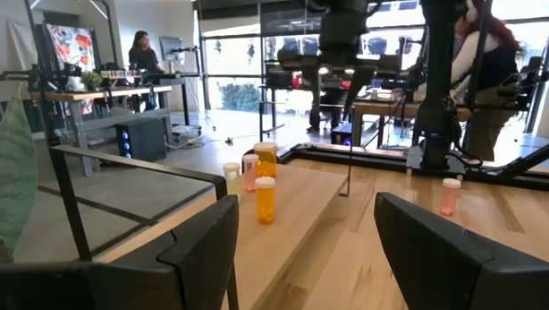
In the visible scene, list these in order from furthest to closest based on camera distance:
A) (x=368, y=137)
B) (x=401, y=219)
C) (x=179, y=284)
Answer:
(x=368, y=137) → (x=401, y=219) → (x=179, y=284)

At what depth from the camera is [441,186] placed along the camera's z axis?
62.1cm

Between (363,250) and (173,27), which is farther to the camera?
(173,27)

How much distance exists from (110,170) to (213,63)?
218.5 centimetres

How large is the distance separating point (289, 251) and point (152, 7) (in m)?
4.49

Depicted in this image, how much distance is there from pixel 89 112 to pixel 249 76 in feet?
7.03

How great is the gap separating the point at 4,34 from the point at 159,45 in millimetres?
1623

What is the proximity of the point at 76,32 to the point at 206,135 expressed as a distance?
1.79 meters

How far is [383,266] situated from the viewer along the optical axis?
378mm

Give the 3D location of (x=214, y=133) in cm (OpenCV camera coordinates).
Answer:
(-83.3, -29.1, 402.8)

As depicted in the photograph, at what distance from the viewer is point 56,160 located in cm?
27.8

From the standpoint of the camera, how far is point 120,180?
2925 millimetres

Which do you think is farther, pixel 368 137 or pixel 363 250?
pixel 368 137

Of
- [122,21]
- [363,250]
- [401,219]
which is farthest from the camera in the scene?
[122,21]

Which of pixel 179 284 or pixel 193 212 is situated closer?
pixel 179 284

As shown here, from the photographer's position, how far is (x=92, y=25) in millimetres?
3469

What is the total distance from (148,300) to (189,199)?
8.403 feet

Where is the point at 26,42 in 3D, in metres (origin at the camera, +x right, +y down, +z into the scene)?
(-2.851, -1.290, 3.353)

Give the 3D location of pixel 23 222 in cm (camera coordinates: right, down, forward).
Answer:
(-15.2, 4.1, 17.6)

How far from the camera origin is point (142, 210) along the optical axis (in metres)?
2.32

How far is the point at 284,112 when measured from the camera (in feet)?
13.51

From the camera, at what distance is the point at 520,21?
9.896 ft

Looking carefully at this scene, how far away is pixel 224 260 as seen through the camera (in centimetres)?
8.7
